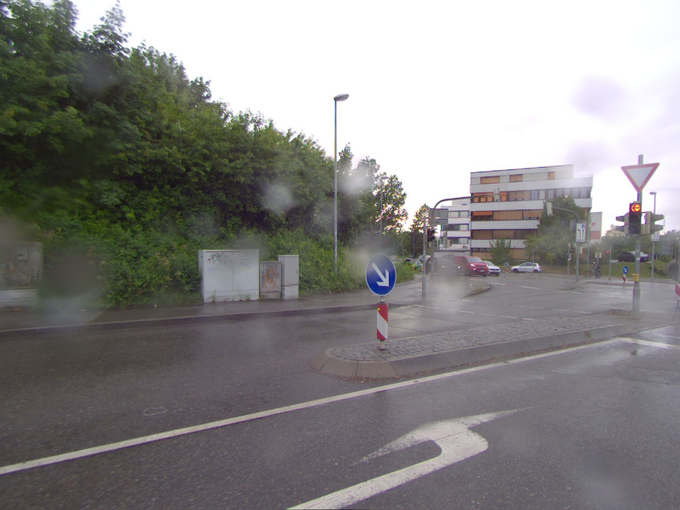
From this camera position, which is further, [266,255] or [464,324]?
[266,255]

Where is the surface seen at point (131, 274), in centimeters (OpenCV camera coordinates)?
(-576, 53, 1139)

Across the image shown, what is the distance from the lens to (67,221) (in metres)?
11.9

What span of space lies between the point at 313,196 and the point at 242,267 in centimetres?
865

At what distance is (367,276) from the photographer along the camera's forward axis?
20.6 ft

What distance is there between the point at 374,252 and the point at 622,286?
3275 centimetres

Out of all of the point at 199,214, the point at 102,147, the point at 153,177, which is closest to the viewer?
the point at 102,147

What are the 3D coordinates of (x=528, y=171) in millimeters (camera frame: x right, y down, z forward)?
(31971, -13568, 71938)

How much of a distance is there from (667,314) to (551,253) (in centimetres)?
5287

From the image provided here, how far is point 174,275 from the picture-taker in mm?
12138

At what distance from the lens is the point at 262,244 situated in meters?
16.9

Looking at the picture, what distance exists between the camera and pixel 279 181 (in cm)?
1793

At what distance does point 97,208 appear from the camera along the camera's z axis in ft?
41.8

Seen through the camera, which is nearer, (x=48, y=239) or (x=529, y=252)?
(x=48, y=239)

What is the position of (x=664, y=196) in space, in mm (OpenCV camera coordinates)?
(8361, -1457, 11024)

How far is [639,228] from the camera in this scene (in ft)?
133

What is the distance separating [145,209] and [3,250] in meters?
4.77

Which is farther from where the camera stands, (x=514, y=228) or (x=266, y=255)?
(x=514, y=228)

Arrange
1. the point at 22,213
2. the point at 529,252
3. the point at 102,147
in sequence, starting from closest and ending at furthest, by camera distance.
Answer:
the point at 22,213
the point at 102,147
the point at 529,252

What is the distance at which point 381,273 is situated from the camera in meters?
6.08

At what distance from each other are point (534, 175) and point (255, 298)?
69558mm

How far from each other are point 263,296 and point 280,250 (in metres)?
3.76

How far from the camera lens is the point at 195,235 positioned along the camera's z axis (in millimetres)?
15148
